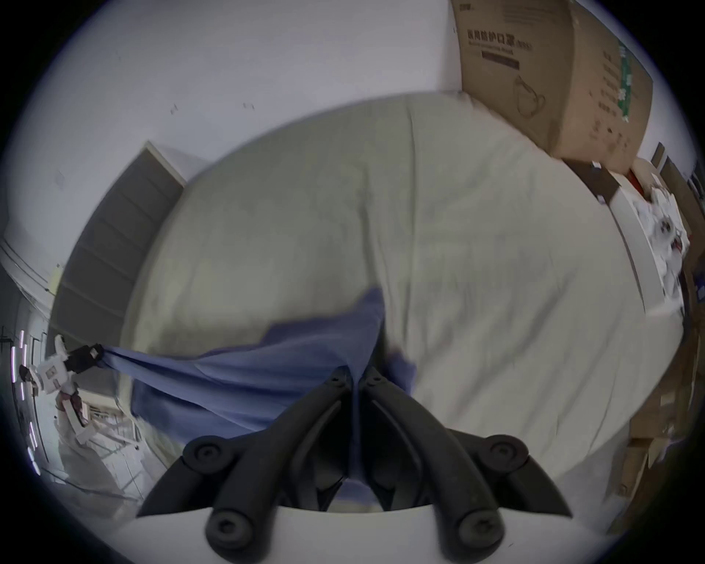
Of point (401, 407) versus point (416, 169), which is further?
point (416, 169)

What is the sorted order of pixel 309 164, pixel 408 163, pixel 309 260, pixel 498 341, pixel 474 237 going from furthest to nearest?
pixel 309 164 → pixel 408 163 → pixel 309 260 → pixel 474 237 → pixel 498 341

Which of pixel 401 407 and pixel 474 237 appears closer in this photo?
pixel 401 407

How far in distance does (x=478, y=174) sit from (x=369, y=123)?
1.230 ft

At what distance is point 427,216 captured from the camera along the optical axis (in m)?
0.296

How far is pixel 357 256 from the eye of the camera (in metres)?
0.295

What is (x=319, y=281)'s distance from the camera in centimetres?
29.4

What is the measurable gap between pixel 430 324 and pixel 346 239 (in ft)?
0.570

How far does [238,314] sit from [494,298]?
0.376 metres

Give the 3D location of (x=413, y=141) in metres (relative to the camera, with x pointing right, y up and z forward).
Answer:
(0.143, 0.330, 0.402)

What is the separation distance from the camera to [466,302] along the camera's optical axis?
228mm

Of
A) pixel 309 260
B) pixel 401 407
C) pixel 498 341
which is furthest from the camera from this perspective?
pixel 309 260

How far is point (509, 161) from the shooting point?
1.019 ft

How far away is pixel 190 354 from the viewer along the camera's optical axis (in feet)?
0.986

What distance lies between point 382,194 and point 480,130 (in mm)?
375

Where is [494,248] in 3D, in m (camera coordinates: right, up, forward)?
(0.198, 0.047, 0.246)

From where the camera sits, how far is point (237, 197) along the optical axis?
1.611 feet

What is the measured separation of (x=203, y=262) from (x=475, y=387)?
55.2 cm

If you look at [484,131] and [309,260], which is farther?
[484,131]

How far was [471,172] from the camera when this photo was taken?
31.7cm

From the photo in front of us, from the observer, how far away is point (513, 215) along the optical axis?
259mm

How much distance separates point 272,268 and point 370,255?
0.164 m

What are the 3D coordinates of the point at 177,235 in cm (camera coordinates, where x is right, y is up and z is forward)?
(-60.3, 16.1, 54.1)
